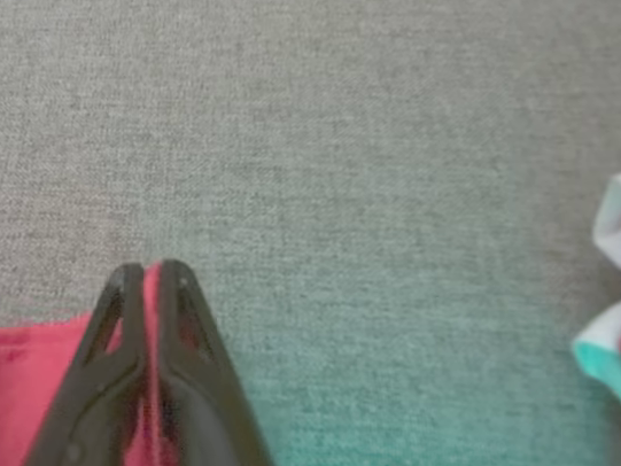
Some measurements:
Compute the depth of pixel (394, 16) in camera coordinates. Roughly 0.164 m.
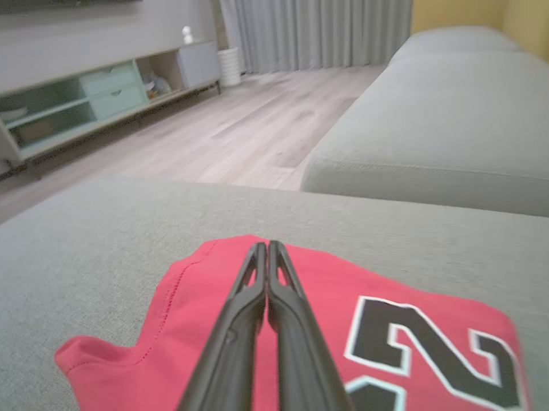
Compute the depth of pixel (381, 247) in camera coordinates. Roughly 0.252 m.
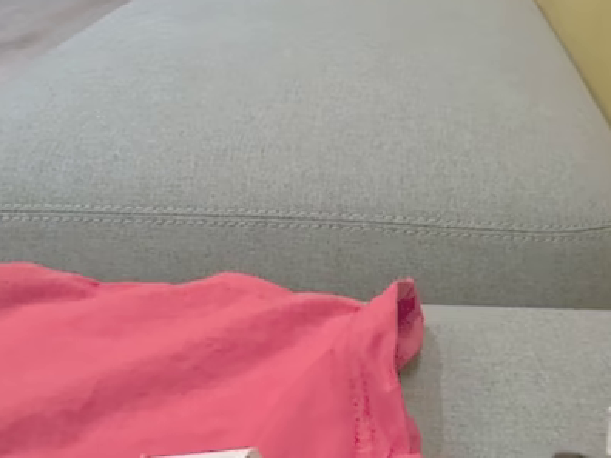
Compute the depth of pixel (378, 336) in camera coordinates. Roughly 0.229 m.
